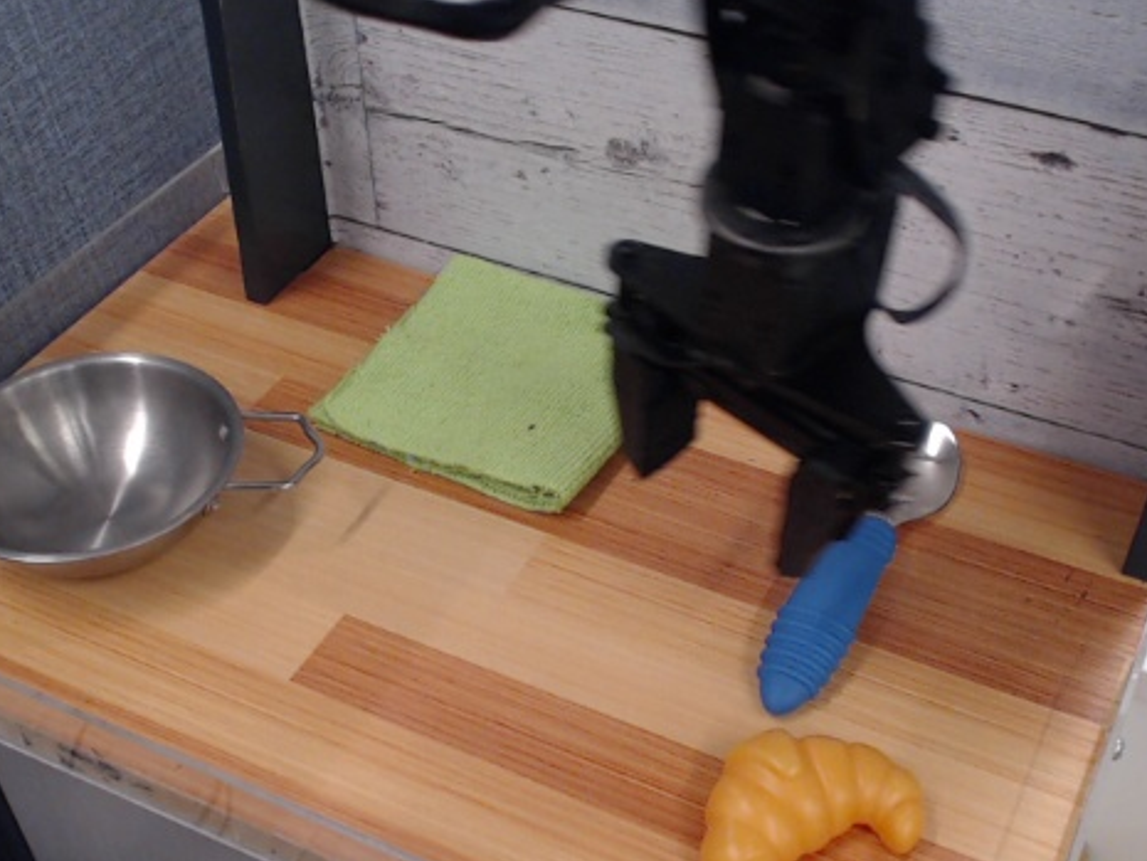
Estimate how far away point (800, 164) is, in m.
0.34
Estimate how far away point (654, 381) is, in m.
0.43
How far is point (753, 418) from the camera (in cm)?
41.0
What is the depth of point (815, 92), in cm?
33.0
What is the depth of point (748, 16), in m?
0.35
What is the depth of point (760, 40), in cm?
34.3
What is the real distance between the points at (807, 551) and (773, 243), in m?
0.10
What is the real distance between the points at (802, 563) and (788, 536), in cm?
1.0
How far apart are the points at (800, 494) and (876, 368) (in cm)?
3.8
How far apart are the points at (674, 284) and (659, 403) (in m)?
0.04
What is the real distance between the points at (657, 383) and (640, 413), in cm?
1.0
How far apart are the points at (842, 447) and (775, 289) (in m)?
0.05
